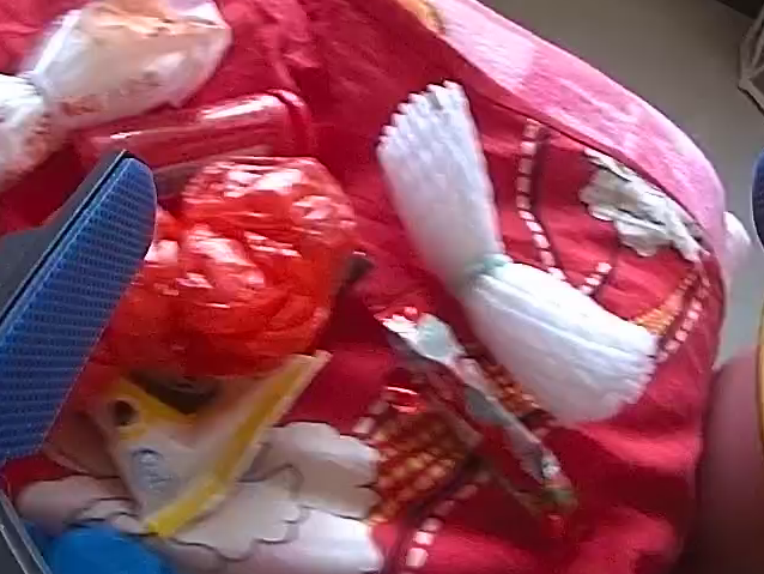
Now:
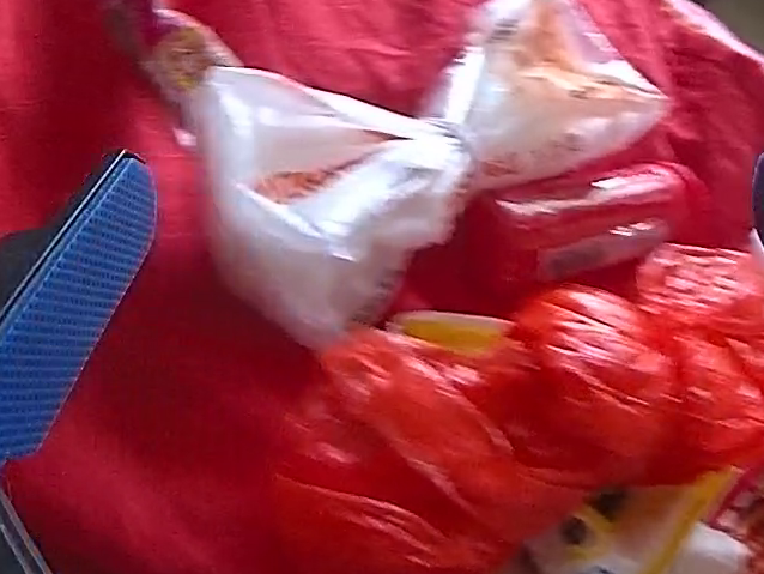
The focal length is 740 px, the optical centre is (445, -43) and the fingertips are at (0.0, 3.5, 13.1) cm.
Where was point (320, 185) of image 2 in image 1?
out of view
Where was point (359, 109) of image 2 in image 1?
out of view
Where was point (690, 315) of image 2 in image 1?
[208, 212]
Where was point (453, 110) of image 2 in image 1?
[40, 64]
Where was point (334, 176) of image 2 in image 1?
out of view
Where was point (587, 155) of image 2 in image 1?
[171, 89]
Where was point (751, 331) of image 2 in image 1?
[272, 224]
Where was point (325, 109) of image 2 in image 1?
out of view
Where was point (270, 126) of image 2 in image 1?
out of view
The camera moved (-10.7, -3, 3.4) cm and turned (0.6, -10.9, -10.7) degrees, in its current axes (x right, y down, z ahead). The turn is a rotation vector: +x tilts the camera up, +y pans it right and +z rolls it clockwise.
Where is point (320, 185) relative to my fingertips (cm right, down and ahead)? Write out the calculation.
Same point in image 1: out of view, so can't triangulate
Depth ~ 16.7 cm
Right of the camera ~ -2.9 cm
Down from the camera ~ 5.4 cm
From the fingertips = (right, down, depth) - fingertips = (-2.9, 5.4, 16.7) - (0.0, 3.5, 13.1) = (-2.9, 1.9, 3.6) cm
If I closed now, would that point be between the fingertips? no
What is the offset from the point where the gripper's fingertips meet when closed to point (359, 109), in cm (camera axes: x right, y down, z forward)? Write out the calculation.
Same point in image 1: out of view, so can't triangulate
Depth ~ 19.4 cm
Right of the camera = (x - centre x) * depth / focal length = (359 - 445) * 19.4 / 740 = -2.3 cm
Down from the camera = (y - centre y) * depth / focal length = (109 - (-43)) * 19.4 / 740 = 4.0 cm
From the fingertips = (right, down, depth) - fingertips = (-2.3, 4.0, 19.4) - (0.0, 3.5, 13.1) = (-2.3, 0.5, 6.3) cm
If I closed now, would that point be between the fingertips? no
